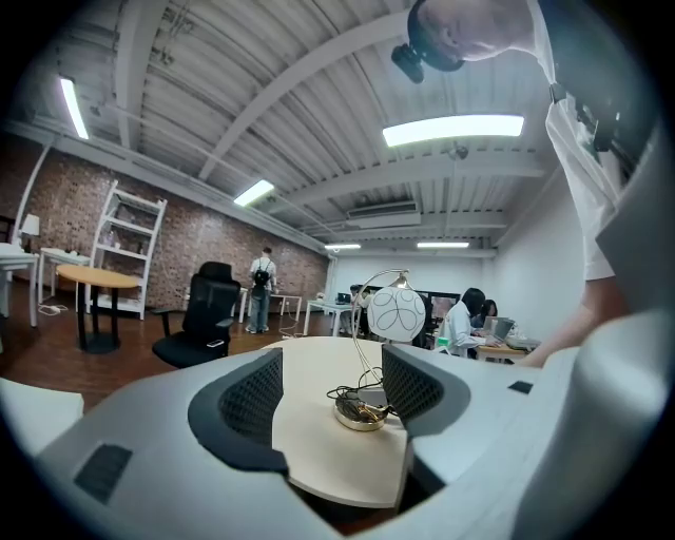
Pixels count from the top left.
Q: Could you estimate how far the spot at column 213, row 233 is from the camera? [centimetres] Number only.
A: 317.8
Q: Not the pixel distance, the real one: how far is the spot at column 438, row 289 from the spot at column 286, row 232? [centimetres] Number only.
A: 525.2
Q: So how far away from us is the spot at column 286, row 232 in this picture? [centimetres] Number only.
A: 489.4
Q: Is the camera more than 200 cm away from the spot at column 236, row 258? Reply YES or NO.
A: YES
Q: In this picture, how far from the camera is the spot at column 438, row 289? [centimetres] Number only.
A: 461.4
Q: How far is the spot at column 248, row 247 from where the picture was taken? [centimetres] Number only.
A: 398.7
